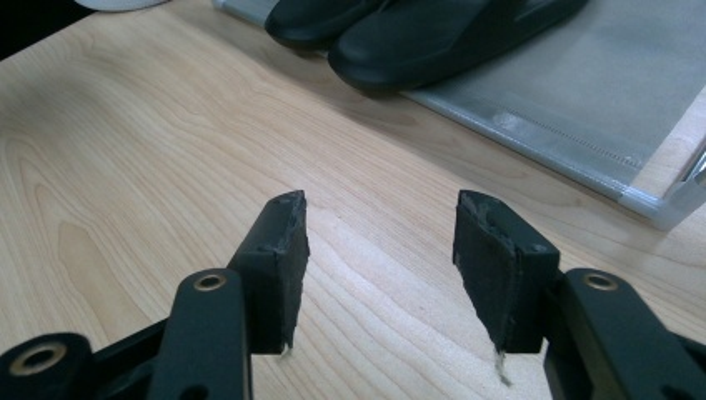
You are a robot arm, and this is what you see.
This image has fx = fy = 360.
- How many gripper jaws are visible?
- There are two gripper jaws visible.
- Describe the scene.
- A dark gripper with two open jaws is over a light wooden surface. Beyond it, a pair of black shoes rests partly on a translucent grey, plastic-looking sheet or case. Nothing is held between the jaws.
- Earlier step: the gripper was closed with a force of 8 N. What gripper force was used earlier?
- 8 N
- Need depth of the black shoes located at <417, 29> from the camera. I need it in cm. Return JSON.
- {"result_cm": 27.0}
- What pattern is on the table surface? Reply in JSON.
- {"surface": "table", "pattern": "wood grain"}
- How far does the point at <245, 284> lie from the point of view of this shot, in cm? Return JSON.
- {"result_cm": 7.2}
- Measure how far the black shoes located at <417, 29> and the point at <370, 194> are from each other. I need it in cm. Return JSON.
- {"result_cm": 13.4}
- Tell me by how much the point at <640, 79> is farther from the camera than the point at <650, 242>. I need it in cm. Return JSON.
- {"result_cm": 6.2}
